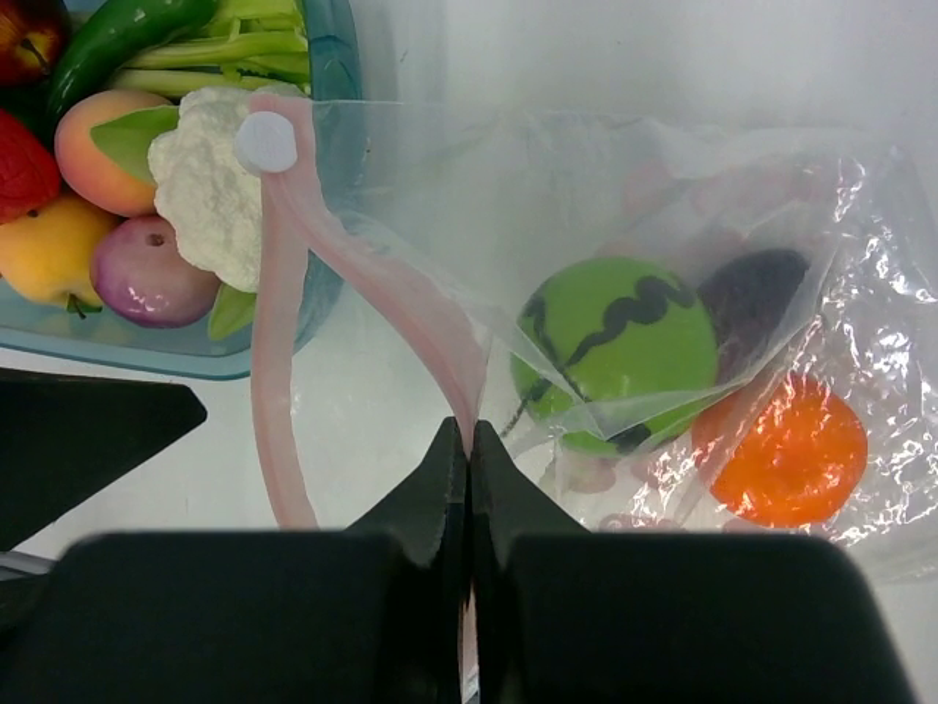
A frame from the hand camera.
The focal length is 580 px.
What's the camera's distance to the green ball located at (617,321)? 26 centimetres
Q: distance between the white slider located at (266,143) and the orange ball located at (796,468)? 27 centimetres
